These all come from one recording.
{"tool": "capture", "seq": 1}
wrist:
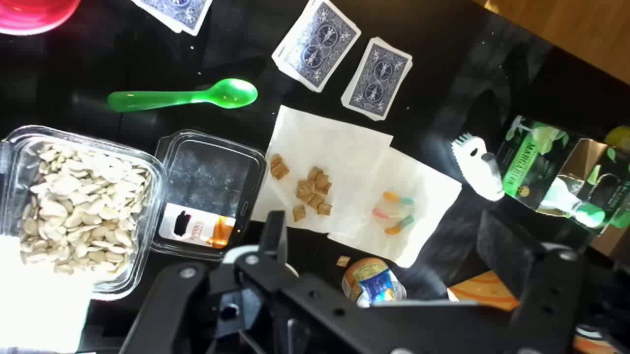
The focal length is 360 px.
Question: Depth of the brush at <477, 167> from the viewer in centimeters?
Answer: About 53.3 cm

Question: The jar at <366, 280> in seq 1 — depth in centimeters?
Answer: About 52.9 cm

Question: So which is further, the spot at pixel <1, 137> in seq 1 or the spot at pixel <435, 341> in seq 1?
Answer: The spot at pixel <1, 137> in seq 1

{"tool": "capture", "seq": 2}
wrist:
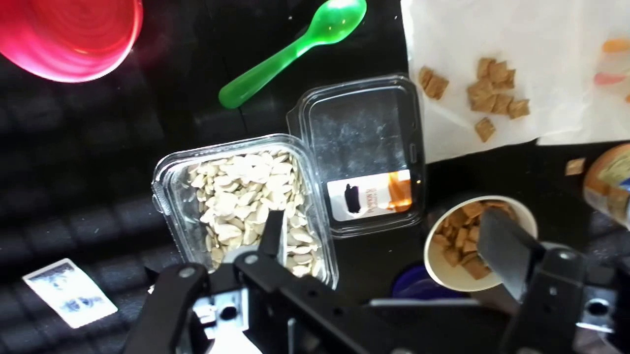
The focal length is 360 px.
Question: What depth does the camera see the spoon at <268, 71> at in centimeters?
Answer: About 33.8 cm

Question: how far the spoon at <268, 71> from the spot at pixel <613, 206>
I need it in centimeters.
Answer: About 36.9 cm

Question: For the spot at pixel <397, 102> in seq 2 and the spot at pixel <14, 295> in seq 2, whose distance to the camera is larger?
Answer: The spot at pixel <14, 295> in seq 2

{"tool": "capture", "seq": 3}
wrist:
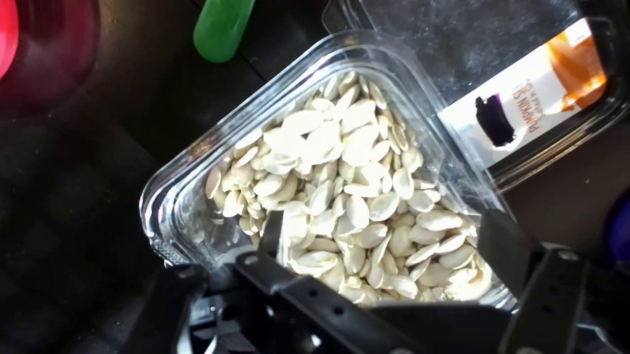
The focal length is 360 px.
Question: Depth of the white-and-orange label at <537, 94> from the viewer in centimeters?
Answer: About 21.6 cm

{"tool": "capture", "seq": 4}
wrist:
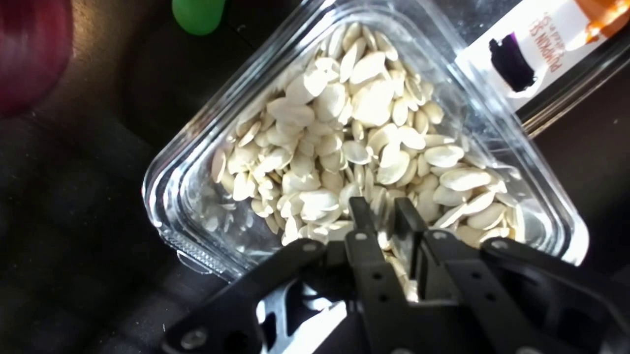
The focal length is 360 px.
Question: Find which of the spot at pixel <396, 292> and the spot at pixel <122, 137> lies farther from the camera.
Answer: The spot at pixel <122, 137>

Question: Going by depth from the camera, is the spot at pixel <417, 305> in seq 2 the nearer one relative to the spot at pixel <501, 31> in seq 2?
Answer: Yes

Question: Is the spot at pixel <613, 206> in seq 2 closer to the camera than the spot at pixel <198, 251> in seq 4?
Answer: No

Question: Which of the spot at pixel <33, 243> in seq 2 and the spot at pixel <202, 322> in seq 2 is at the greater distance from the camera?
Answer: The spot at pixel <33, 243> in seq 2

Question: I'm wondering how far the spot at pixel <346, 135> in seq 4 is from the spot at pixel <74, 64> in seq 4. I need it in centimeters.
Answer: About 14.2 cm

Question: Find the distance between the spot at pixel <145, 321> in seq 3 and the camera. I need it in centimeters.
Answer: About 8.7 cm

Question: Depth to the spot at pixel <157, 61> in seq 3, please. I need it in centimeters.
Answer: About 19.4 cm

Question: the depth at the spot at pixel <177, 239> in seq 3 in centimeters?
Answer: About 16.9 cm

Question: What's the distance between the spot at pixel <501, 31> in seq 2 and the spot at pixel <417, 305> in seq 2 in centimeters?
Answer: About 33.1 cm

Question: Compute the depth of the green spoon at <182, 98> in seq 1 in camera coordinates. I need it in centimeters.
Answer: About 41.0 cm

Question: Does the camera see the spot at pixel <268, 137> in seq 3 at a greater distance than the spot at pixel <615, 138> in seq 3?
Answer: No

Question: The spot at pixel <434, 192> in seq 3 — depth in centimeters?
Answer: About 18.7 cm

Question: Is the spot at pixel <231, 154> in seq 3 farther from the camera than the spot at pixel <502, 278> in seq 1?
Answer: Yes

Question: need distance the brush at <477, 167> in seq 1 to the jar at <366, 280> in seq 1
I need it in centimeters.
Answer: About 23.3 cm

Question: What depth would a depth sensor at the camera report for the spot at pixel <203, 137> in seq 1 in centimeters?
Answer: About 43.8 cm

